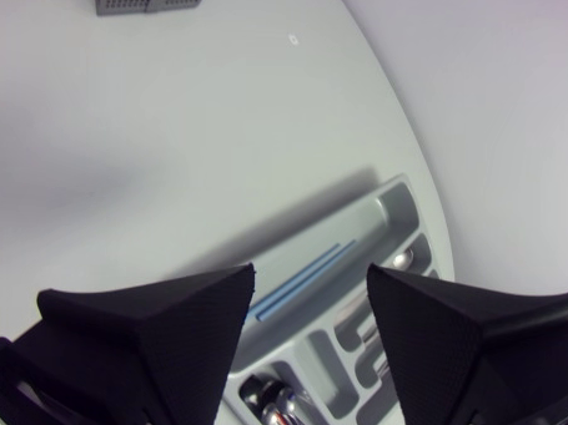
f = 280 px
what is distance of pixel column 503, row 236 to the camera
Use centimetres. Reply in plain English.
Around 51.4cm.
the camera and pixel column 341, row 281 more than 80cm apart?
No.
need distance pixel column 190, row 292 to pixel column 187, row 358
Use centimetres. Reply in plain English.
Straight line: 1.9cm.
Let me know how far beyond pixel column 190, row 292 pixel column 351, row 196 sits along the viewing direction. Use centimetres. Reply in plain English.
Just about 32.4cm.
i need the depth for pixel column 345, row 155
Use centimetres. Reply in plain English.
Approximately 40.7cm.
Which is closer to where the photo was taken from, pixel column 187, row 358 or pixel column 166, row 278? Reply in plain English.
Pixel column 187, row 358 is nearer the lens.
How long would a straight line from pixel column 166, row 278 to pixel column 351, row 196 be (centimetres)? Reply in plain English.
About 27.1cm, straight-line.
